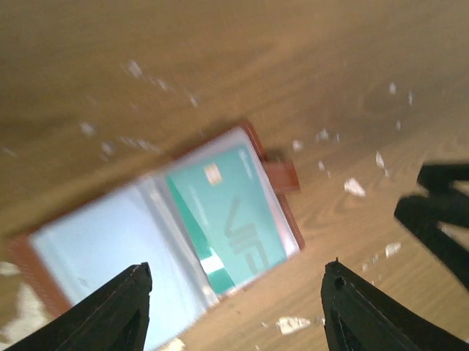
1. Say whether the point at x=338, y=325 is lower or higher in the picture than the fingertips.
lower
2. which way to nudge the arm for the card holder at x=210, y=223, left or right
left
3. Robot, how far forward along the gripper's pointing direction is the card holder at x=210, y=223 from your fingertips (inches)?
3.0in
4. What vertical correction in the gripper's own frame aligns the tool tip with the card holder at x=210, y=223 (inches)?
down by 1.2in
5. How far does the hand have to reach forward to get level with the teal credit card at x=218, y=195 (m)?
0.084m
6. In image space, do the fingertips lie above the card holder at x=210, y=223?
no
